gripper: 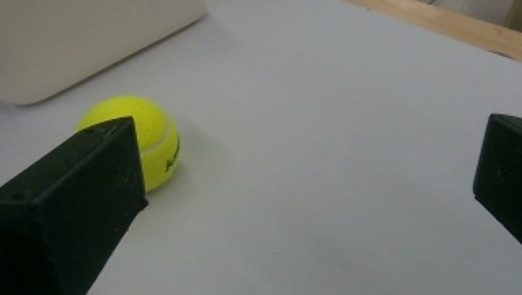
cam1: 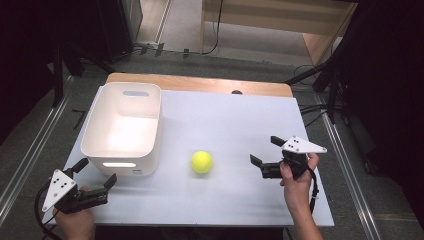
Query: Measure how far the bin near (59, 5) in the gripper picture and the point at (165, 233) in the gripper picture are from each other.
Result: 0.211m
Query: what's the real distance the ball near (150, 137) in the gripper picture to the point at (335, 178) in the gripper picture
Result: 0.129m
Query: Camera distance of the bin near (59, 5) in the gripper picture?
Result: 0.297m
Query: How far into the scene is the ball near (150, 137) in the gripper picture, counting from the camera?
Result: 0.224m
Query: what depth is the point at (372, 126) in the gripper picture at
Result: 0.288m
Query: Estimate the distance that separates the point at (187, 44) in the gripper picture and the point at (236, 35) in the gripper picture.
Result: 0.055m
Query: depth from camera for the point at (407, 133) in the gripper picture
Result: 0.280m
